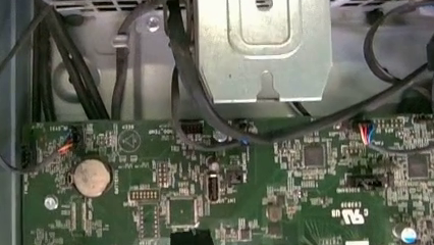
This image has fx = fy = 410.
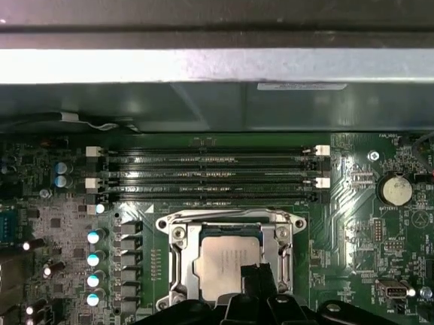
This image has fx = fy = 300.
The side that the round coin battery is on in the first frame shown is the left.
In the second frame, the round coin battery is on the right.
